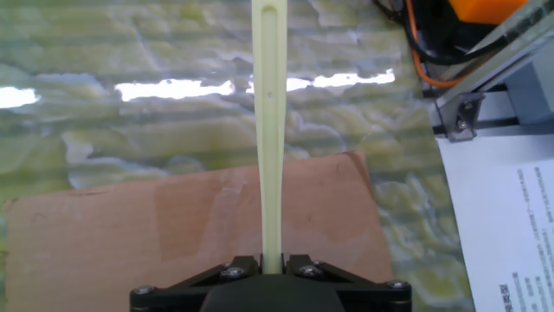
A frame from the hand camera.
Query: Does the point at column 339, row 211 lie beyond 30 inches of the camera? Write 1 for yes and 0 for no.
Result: 0
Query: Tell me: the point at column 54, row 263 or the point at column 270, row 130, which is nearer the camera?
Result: the point at column 270, row 130
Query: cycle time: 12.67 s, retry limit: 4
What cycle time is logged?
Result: 12.67 s
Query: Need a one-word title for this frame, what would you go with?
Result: Workbench
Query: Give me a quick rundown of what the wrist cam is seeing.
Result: A long pale yellow-green strip runs down the middle of the view to a black mount with screws at the bottom edge. Behind it are a flat brown piece that looks like cardboard and a glossy, green-and-cream patterned surface with bright reflections. On the right there's a white printed sheet, a metal bracket, and some black and orange cables near an orange object.
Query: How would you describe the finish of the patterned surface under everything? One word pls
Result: Glossy
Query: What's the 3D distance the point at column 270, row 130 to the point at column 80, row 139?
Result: 8.9 inches
